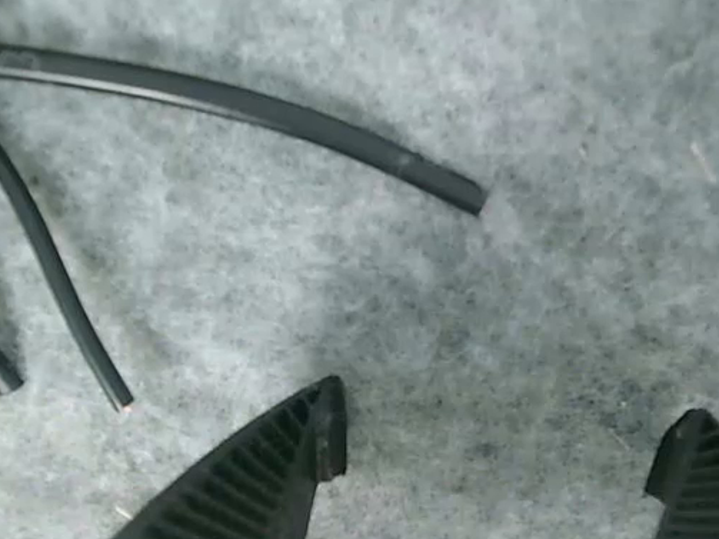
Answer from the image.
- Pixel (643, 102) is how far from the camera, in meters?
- 0.110 meters, roughly.
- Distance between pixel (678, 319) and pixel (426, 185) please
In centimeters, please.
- Close to 5.3 centimeters.
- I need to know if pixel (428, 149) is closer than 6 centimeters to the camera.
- nope
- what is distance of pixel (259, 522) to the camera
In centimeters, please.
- 9.3 centimeters, roughly.
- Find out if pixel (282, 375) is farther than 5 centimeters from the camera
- yep
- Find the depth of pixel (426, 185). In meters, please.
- It's roughly 0.111 meters from the lens.
